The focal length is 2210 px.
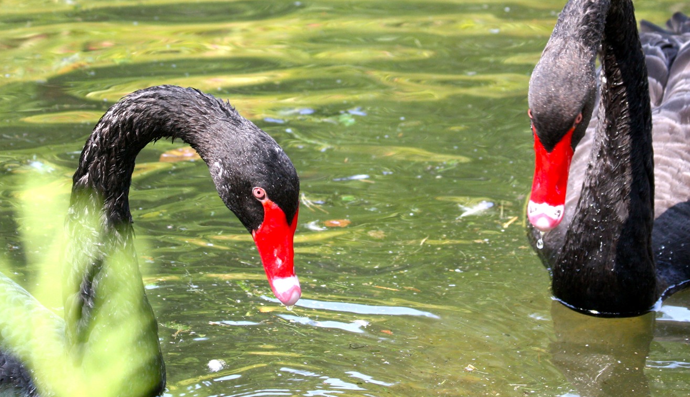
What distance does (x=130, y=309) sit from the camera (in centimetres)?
822

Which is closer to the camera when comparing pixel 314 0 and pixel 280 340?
pixel 280 340

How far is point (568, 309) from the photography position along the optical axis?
10.3 meters

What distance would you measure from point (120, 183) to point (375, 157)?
4859 millimetres

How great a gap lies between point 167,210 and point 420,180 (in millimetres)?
1585

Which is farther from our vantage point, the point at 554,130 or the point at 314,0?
the point at 314,0

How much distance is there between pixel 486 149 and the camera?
43.5 ft

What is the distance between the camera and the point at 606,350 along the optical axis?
9.65 metres

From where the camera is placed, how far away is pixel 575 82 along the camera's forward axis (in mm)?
8544

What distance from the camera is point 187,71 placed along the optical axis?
15196 millimetres

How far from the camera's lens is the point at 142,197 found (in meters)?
11.9

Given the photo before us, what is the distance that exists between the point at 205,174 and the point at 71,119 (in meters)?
1.50

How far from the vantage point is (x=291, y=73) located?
1533cm

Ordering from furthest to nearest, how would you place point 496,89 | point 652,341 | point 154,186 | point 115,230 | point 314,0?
point 314,0 → point 496,89 → point 154,186 → point 652,341 → point 115,230

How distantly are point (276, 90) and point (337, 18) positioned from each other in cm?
296

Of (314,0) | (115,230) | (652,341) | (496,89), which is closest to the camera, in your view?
(115,230)

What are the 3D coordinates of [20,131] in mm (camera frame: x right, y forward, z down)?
(-1943, 13208, -398)

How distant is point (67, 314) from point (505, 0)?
10.5 meters

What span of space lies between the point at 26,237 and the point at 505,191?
2.79 meters

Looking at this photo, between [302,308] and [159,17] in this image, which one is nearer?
[302,308]

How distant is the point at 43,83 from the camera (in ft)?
48.1

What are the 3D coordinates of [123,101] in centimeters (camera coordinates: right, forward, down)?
(-80, 793, -35)

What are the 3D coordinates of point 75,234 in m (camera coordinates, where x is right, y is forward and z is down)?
(-1.01, 8.28, 0.14)
